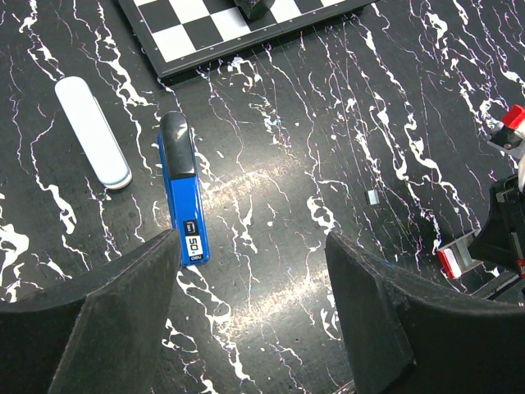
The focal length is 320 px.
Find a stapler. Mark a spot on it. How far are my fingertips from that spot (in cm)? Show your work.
Where the fingertips would meet: at (252, 238), depth ≈ 14.9 cm
Stapler: at (182, 193), depth ≈ 30.0 cm
Forward = object depth - fingertip depth = 30.0 - 14.9 = 15.1 cm
Right of the fingertips ≈ -6.7 cm
Down from the fingertips ≈ -2.4 cm
Distance = √(forward² + right² + down²) = √(15.1² + (-6.7)² + (-2.4)²) = 16.7 cm
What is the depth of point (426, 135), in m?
0.431
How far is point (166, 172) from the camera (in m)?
0.328
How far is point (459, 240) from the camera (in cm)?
41.0
